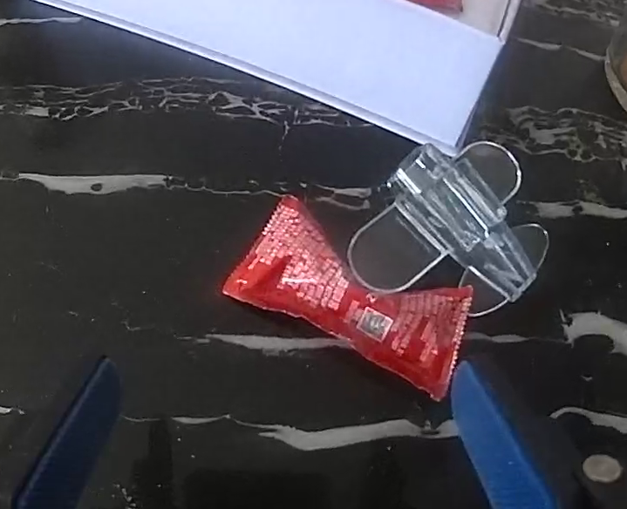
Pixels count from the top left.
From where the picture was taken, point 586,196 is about 0.20 m away.
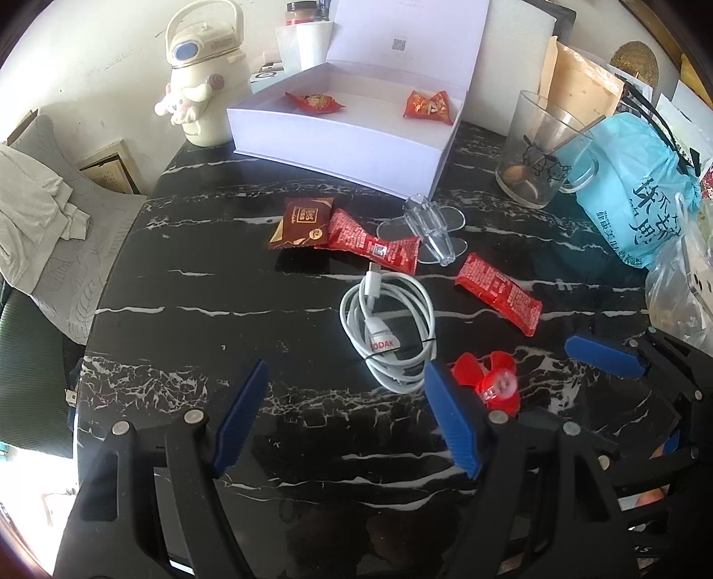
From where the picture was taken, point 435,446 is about 0.13 m away.
